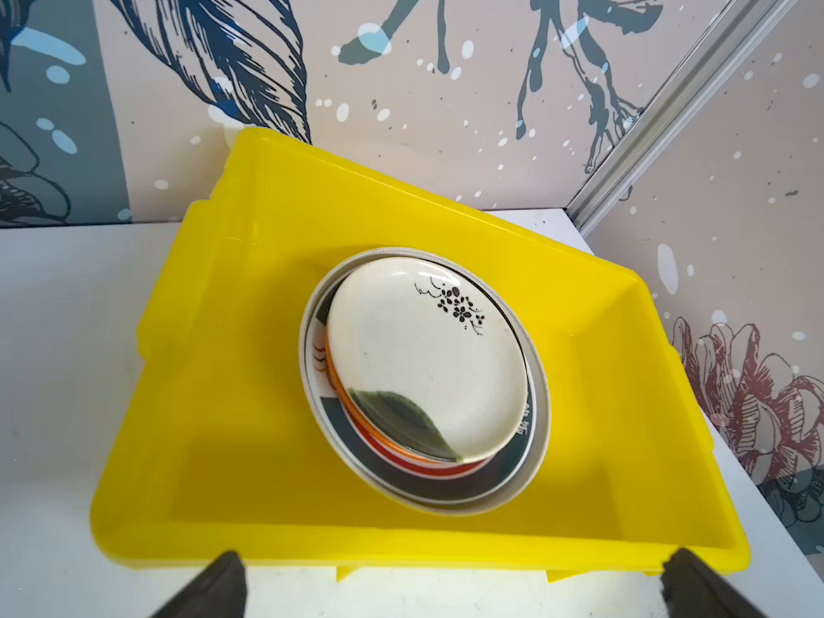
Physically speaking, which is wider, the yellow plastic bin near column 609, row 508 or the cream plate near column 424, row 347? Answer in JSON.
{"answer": "yellow plastic bin"}
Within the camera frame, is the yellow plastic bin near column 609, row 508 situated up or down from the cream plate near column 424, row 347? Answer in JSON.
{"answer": "down"}
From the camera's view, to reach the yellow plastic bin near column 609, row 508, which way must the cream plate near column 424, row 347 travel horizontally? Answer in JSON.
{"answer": "right"}
